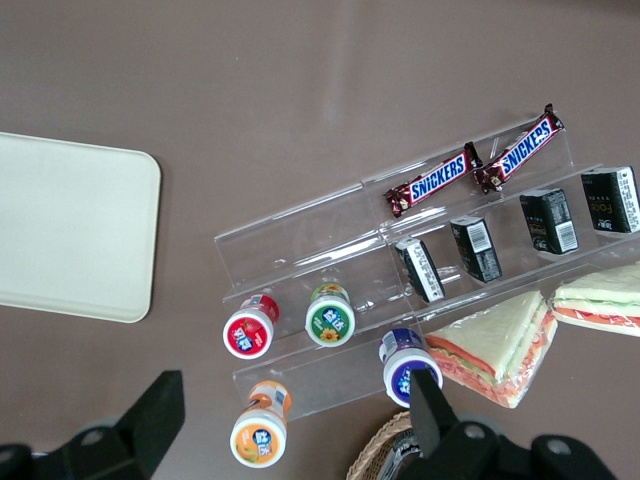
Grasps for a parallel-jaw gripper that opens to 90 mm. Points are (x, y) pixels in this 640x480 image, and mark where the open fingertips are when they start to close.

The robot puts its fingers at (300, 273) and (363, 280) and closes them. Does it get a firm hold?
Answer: No

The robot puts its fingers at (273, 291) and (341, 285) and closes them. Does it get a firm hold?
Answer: No

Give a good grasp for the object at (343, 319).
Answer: [[299, 313], [362, 315]]

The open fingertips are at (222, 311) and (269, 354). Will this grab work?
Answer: Yes

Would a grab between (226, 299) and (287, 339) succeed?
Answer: Yes

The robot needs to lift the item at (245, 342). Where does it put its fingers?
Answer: [[225, 310], [279, 343]]

